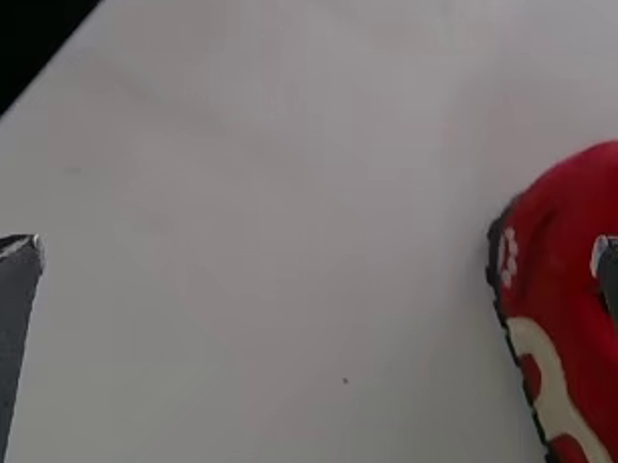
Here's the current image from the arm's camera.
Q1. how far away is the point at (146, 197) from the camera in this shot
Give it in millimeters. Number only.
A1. 229

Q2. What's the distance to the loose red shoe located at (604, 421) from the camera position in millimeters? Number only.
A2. 183

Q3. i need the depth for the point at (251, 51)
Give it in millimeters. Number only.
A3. 240

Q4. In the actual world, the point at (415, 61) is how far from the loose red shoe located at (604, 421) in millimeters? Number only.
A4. 116

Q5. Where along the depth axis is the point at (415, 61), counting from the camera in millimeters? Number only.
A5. 242

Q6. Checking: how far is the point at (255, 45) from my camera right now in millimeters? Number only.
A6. 240

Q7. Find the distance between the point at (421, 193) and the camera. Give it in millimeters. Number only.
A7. 234

